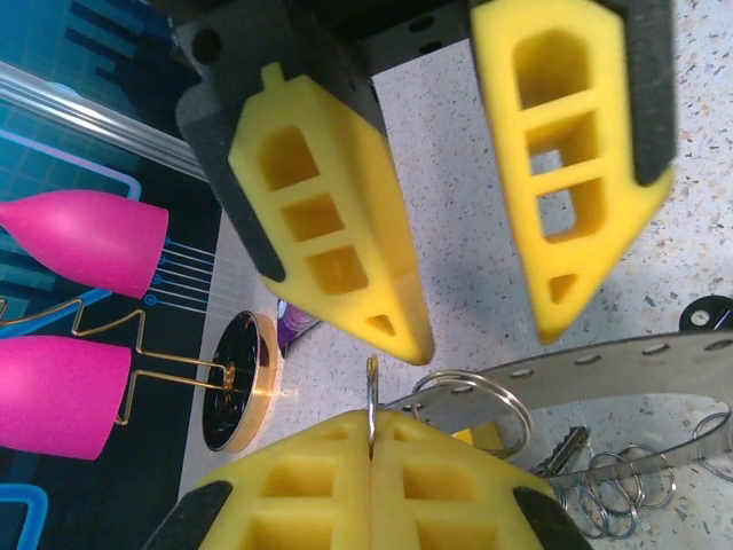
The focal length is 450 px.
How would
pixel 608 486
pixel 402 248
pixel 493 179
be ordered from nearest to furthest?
pixel 402 248, pixel 608 486, pixel 493 179

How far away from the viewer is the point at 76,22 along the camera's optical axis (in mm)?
609

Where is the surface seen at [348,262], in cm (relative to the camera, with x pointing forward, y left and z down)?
(9.5, 0.4, -0.2)

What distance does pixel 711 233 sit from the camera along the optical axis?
173 millimetres

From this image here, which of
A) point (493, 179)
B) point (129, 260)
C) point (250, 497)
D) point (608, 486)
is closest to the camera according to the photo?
point (250, 497)

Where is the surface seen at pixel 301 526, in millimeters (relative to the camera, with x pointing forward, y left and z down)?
(60, 9, 34)

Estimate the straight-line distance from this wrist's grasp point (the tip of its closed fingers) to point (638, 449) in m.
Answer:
0.14

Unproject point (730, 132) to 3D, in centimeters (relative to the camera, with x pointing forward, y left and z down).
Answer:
(17.8, -14.7, -5.7)

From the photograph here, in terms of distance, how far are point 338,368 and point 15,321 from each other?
1.517 ft

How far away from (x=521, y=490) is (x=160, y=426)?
646 mm

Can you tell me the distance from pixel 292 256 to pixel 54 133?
0.80 meters

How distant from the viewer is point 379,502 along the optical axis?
6.0cm

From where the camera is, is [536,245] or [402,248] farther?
[402,248]

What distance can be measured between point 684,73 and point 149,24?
66.5cm

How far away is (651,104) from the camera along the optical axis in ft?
0.21

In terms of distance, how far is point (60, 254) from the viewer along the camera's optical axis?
0.34m

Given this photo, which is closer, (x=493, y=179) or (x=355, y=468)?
(x=355, y=468)

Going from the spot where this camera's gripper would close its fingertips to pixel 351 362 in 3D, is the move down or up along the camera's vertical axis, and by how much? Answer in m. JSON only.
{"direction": "down", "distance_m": 0.035}

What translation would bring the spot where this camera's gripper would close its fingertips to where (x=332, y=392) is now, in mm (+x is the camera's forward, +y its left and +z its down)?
(264, 28, 60)

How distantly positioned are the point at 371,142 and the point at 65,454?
333 millimetres

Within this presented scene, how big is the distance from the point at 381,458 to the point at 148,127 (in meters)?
0.83

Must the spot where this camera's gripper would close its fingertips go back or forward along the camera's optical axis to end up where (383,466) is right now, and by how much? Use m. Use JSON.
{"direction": "back", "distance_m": 0.024}

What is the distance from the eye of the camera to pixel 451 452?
0.07 m

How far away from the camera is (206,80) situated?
0.250 ft

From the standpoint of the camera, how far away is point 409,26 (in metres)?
0.10

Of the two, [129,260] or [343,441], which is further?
[129,260]

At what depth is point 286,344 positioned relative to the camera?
0.42 m
